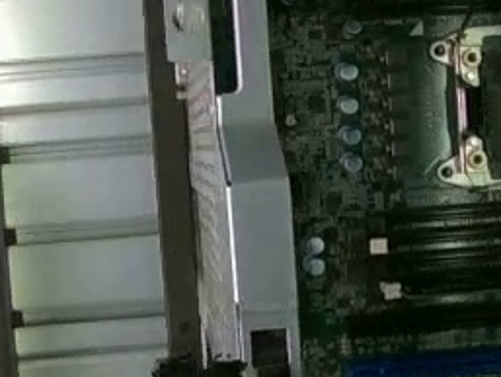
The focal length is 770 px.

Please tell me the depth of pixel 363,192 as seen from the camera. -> 14.3 in
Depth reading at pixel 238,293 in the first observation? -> 8.1 in
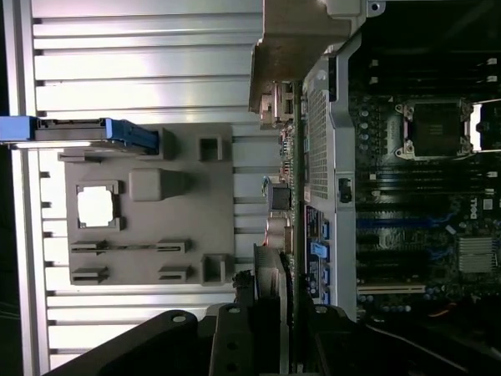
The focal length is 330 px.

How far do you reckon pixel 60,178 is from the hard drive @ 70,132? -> 7.5 in
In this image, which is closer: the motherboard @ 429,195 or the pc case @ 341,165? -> the pc case
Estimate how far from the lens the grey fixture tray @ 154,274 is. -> 16.8 in
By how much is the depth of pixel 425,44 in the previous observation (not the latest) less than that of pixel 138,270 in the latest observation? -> 2.6 in
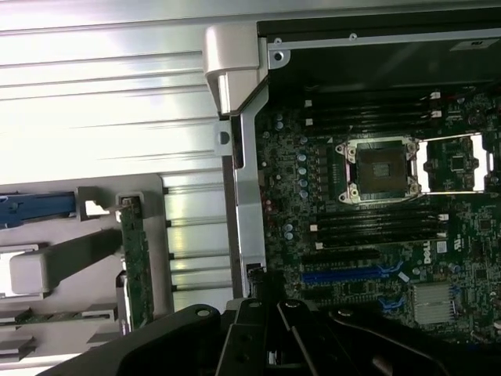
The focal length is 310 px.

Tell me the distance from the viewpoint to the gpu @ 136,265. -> 12.1 in
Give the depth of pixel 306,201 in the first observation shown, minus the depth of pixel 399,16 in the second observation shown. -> 2.8 in
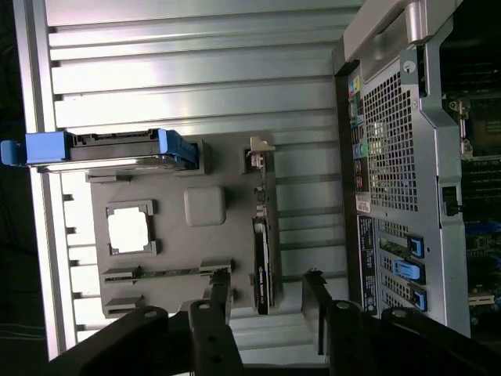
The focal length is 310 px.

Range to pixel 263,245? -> 11.4 in
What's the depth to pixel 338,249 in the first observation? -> 14.2 in
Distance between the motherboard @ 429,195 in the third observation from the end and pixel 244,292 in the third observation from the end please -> 14.3 in
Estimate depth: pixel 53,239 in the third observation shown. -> 14.3 in
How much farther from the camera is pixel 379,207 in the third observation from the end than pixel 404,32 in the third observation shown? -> 8.1 in
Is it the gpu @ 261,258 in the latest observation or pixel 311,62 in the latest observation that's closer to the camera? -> the gpu @ 261,258 in the latest observation
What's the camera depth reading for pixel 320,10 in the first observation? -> 13.9 in
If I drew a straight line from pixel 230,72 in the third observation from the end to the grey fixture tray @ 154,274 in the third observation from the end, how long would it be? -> 11.0 in
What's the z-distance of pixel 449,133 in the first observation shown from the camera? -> 14.4 in
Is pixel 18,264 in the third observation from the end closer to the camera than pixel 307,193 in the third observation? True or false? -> false
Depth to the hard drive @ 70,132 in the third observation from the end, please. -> 10.9 in
